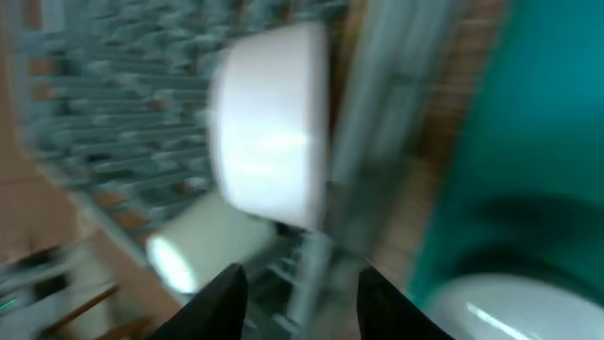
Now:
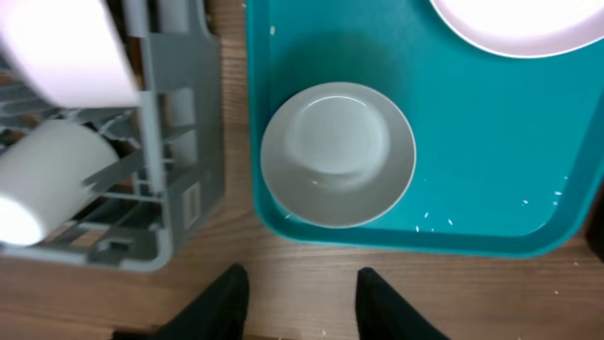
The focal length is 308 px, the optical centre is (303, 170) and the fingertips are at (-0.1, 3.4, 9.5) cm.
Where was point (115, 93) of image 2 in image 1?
[299, 222]
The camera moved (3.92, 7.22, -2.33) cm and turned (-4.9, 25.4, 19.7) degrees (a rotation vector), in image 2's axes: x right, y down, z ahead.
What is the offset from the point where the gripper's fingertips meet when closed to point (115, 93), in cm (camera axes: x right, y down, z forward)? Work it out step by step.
Match in image 1: (299, 222)
Lens distortion: small
Without the rotation = (299, 222) rotated by (4.9, -25.4, -19.7) degrees = (172, 222)
Shift in y = 222 - 93 = 129 px
Pixels from centre = 222 - 170 = 52 px
Depth = (focal length · move down - pixels from centre · move ahead) / shift = (308 · 7.22 - 52 · (-2.33)) / 129 = (2223.76 - (-121.16)) / 129 = 2344.92 / 129 = 18.2 cm
Right of the camera ≈ -11.3 cm
Down from the camera ≈ -4.6 cm
From the fingertips = (right, down, depth) - fingertips = (-11.3, -4.6, 18.2) - (-0.1, 3.4, 9.5) = (-11.2, -8.0, 8.7) cm
Between the fingers? no
